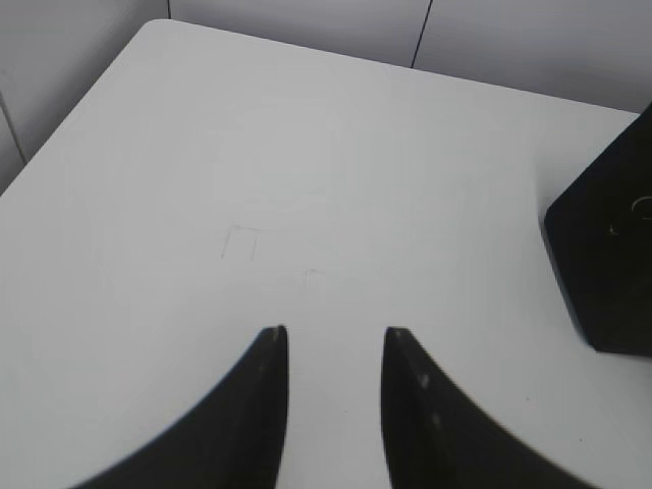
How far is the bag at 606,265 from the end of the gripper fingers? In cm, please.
33.0
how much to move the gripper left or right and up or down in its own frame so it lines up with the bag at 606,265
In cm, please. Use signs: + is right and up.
20.4, -8.4
